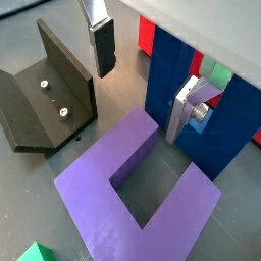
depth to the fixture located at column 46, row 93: 8.2 inches
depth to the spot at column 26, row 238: 5.5 inches
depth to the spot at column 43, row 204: 6.0 inches
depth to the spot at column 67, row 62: 7.1 inches
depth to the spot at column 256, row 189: 6.5 inches
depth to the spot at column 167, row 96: 6.4 inches
